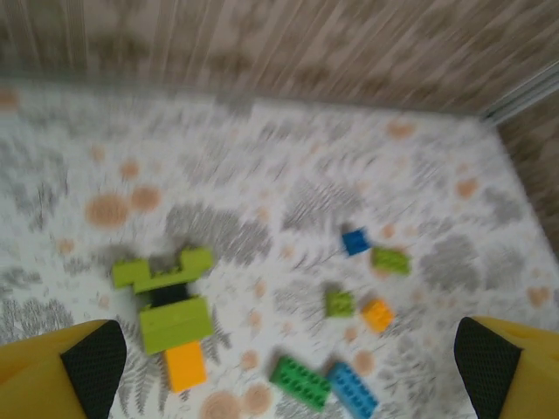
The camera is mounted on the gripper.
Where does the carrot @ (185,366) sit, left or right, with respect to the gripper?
Left.
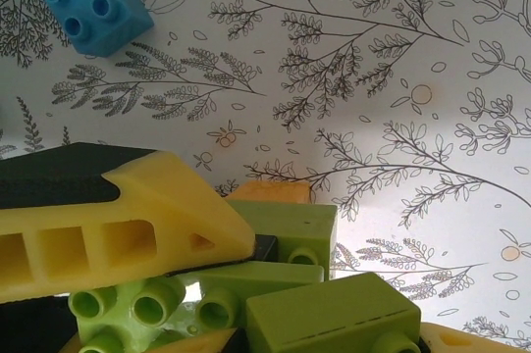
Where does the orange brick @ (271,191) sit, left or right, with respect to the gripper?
Left.
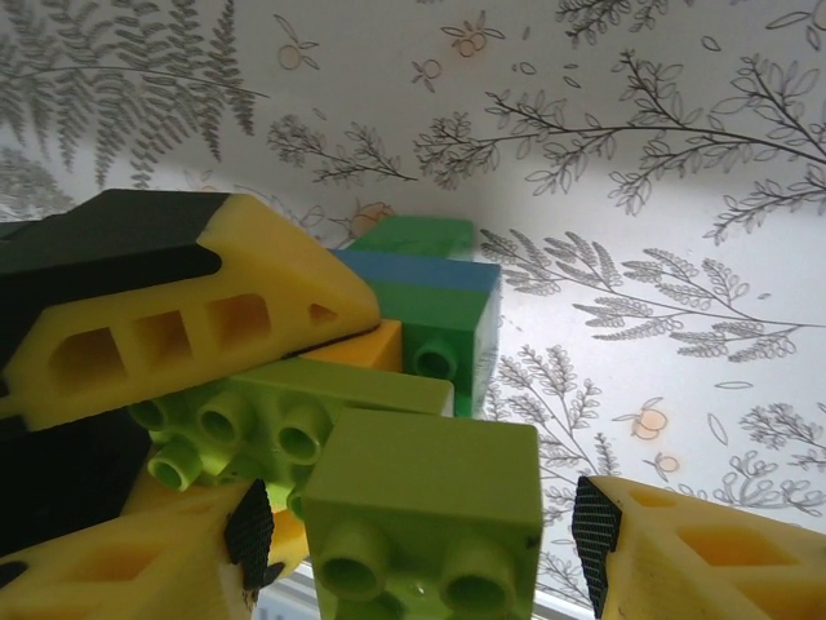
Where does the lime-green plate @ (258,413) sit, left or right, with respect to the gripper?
Left.
